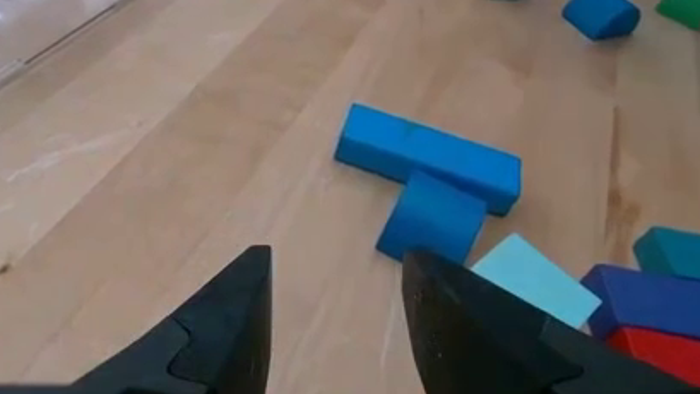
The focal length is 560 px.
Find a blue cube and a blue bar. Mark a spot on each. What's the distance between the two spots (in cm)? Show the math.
Blue cube: at (432, 216), depth ≈ 19.8 cm
Blue bar: at (430, 158), depth ≈ 22.4 cm
Difference in the image plane ≈ 2.3 cm
Depth difference = 22.4 - 19.8 = 2.6 cm
Distance = √(difference in the image plane² + depth difference²) = √(2.3² + 2.6²) = 3.5 cm
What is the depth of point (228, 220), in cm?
20.7
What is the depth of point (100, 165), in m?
0.21
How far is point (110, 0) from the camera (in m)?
0.29
